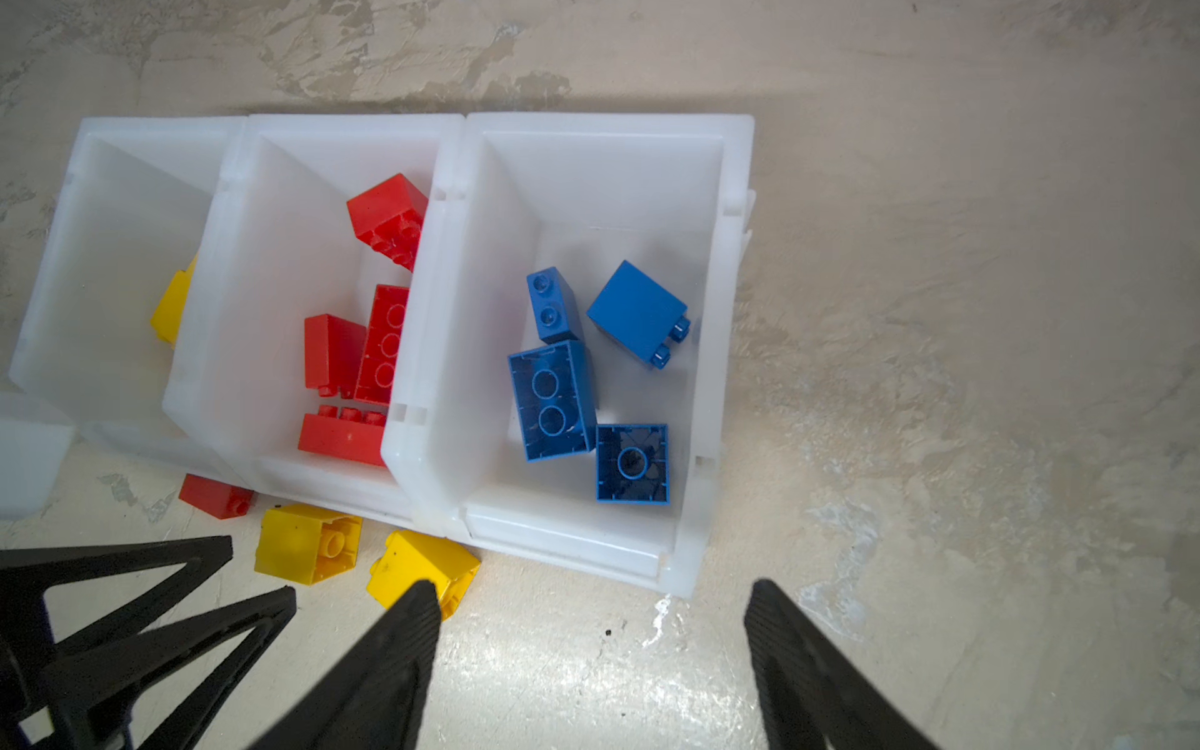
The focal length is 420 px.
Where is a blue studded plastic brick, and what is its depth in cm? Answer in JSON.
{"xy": [552, 381], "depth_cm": 19.9}
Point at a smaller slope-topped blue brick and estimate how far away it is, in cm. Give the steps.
Location: (635, 310)
Edges: (621, 344), (663, 287)
Size in pixels = √((663 - 621)² + (344 - 287)²) = 71 px
True size ≈ 3.2 cm
Depth = focal length · true size / size in pixels = 420 · 3.2 / 71 = 18.9 cm
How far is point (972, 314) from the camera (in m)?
0.204
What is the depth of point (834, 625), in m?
0.200
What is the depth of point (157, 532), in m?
0.289
